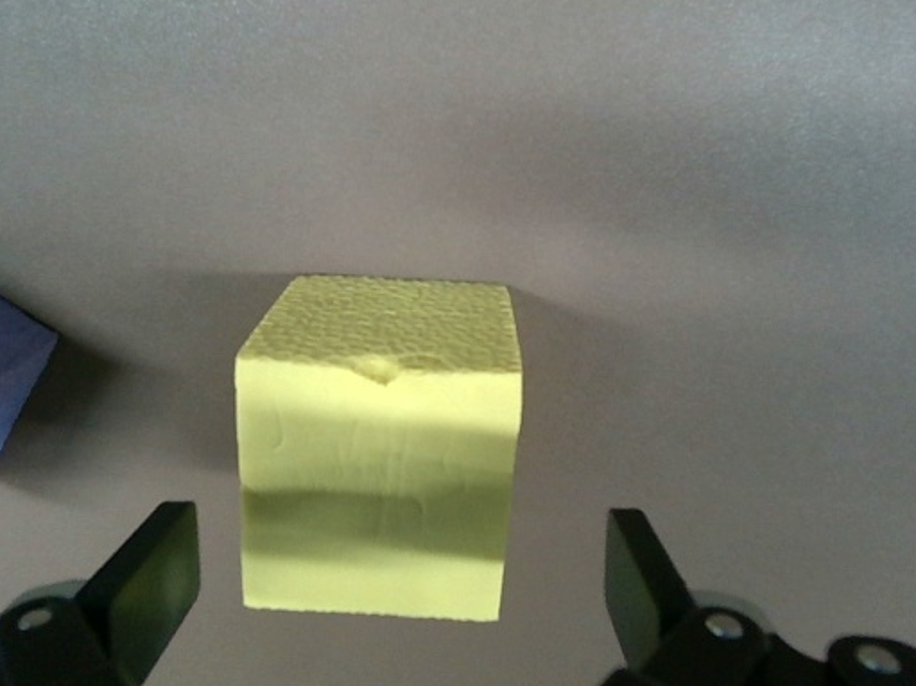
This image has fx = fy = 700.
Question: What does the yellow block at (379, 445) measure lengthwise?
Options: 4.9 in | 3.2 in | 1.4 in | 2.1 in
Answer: 3.2 in

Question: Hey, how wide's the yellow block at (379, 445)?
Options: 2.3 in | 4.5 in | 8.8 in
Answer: 2.3 in

